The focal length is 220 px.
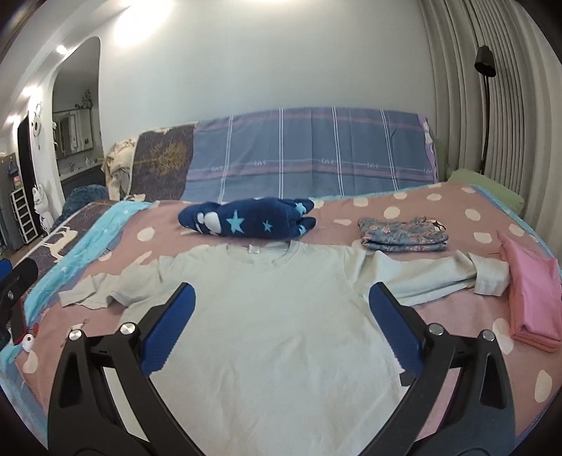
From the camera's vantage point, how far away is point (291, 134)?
1104 mm

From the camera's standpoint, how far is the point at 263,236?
51.2 cm

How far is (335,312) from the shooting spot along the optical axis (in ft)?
1.013

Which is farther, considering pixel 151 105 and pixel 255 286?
pixel 151 105

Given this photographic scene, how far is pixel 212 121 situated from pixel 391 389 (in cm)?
141.6

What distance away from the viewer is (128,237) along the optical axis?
0.634 m

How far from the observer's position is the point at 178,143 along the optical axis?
1174 millimetres

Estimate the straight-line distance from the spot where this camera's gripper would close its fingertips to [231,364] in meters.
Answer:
0.197

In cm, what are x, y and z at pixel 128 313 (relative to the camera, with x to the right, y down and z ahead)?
(-28.8, 17.2, 30.6)

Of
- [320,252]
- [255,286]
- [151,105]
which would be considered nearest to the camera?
[255,286]

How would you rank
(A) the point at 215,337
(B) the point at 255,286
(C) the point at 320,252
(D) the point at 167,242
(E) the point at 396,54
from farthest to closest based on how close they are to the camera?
(E) the point at 396,54 > (D) the point at 167,242 > (C) the point at 320,252 > (B) the point at 255,286 > (A) the point at 215,337

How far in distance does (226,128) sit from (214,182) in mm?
352

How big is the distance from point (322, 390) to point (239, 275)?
0.270m

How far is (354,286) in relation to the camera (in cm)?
35.2

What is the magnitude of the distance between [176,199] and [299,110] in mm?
859

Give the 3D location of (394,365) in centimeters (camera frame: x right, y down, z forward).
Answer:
(14.9, 18.9, 21.0)

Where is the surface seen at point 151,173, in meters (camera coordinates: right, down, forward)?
(-0.813, -0.308, 1.155)

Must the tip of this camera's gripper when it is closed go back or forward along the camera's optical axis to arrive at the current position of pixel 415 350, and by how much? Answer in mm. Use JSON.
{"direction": "back", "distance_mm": 70}

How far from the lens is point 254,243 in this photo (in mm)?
523

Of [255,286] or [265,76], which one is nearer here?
[255,286]

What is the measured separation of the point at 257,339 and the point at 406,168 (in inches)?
45.26

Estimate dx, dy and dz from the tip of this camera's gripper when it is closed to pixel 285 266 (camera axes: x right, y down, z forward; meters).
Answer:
(0.006, 0.052, 0.302)

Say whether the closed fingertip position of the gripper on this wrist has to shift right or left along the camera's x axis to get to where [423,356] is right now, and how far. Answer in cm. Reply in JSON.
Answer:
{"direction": "right", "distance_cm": 5.1}

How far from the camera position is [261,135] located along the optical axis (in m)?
1.125

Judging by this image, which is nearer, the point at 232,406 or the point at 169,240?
the point at 232,406

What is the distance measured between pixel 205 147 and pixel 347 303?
116.1cm

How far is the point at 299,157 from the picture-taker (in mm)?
1082
